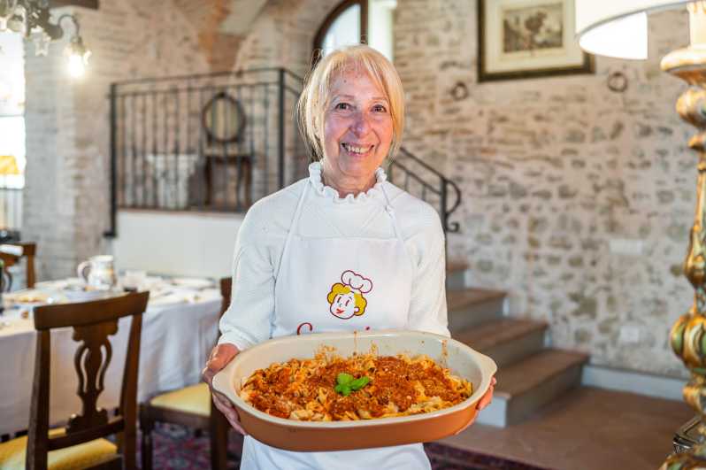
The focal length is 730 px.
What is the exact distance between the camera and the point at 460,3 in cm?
632

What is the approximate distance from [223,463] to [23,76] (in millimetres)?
4969

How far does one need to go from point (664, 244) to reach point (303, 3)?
448 centimetres

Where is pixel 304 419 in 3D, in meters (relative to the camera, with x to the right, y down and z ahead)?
(-0.08, 0.31, 1.22)

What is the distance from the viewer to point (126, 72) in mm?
6762

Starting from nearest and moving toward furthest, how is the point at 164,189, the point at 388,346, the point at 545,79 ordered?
the point at 388,346 → the point at 545,79 → the point at 164,189

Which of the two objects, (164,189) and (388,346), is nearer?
(388,346)

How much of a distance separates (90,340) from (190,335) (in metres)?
0.89

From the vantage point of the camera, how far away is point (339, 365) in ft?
4.78

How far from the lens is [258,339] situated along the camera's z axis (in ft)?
5.17

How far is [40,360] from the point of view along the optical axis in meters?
2.34

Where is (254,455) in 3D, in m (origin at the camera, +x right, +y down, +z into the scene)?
(-0.21, 0.47, 1.54)

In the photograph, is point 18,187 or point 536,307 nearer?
point 536,307

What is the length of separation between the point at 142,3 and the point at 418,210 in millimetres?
6111

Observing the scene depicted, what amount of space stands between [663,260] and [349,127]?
4505 millimetres

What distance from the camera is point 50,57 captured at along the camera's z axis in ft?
20.9

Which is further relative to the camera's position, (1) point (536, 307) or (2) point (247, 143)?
(2) point (247, 143)

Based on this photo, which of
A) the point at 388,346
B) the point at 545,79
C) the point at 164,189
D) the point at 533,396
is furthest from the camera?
the point at 164,189

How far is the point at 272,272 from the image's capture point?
1.57 m

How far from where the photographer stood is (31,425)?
235cm

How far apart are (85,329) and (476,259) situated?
169 inches

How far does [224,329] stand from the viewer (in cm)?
156

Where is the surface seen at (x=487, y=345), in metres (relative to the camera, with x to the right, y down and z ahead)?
(0.93, 0.77, 5.03)
